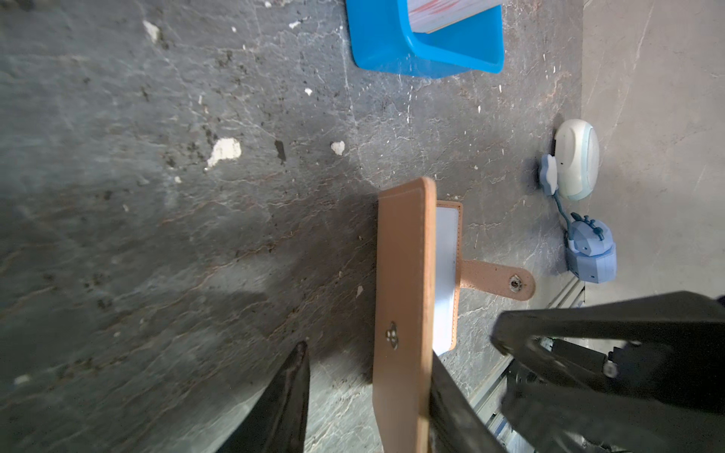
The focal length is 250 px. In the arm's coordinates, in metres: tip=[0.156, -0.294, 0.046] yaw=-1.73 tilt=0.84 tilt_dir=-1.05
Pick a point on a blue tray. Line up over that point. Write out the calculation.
Blue tray: pixel (419, 49)
Going straight down, the gripper lands at: (315, 331)
Offset right in the picture ≈ 0.020 m
Offset up in the picture ≈ 0.112 m
Picture right, in the arm's axes = (cos(yaw), sin(yaw)) = (cos(-1.73), sin(-1.73)) = (-0.159, -0.987)
Picture up, in the arm's axes = (-sin(yaw), cos(yaw)) = (0.987, -0.159)
Move = offset right × picture right + offset up × picture up = 0.020 × (-0.159, -0.987) + 0.112 × (0.987, -0.159) = (0.107, -0.038) m
Target = tip + move = (0.156, -0.294) + (0.107, -0.038) = (0.263, -0.332) m
Length of the move = √(0.107² + (-0.038)²) = 0.114 m
Lined up before moving (within 0.02 m)? 0.114 ≥ 0.02, so no
